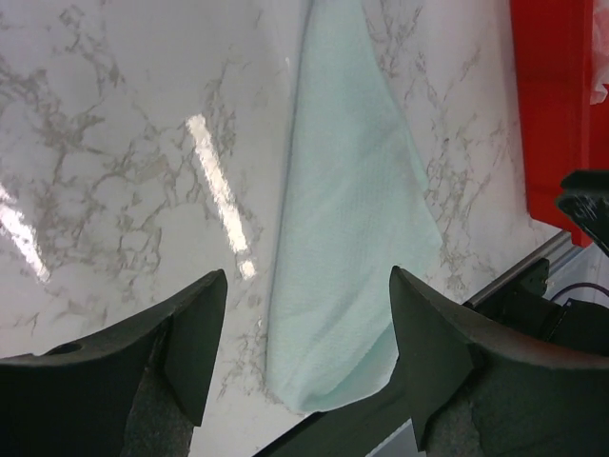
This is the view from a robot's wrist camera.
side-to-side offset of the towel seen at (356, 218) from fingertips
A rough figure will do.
right by 4 centimeters
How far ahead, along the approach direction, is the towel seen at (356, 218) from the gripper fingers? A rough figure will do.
15 centimeters
